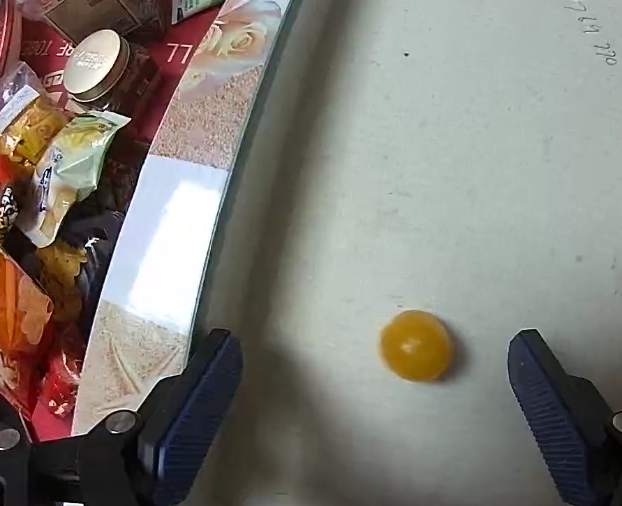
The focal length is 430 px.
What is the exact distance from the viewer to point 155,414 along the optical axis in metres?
0.082

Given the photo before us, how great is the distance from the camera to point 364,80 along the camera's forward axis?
0.496 feet

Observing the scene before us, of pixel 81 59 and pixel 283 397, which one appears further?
pixel 81 59

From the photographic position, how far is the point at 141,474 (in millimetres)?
71

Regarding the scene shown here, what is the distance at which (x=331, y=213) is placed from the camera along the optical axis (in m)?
0.145

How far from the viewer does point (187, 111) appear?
169mm

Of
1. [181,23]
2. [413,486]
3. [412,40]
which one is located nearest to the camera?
[413,486]

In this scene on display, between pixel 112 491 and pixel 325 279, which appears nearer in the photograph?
pixel 112 491

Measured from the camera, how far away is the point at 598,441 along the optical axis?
2.45 inches

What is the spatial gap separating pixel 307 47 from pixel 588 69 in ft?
0.369

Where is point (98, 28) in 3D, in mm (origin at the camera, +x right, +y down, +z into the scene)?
(-228, -221, 362)

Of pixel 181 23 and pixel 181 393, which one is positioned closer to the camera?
pixel 181 393

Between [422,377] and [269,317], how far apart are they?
0.054m

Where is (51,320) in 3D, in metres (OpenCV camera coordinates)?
(-0.187, 0.051, 0.266)

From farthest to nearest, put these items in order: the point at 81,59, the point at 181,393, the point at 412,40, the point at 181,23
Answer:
1. the point at 181,23
2. the point at 81,59
3. the point at 412,40
4. the point at 181,393

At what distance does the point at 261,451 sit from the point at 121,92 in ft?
1.147

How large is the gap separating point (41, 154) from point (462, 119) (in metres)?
0.366

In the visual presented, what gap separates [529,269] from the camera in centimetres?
12.8

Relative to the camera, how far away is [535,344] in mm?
98

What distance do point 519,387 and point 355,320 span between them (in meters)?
0.056

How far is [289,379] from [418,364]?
0.149 feet

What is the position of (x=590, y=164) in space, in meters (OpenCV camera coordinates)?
(0.100, -0.031, 0.129)

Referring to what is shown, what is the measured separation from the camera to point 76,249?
0.305 m
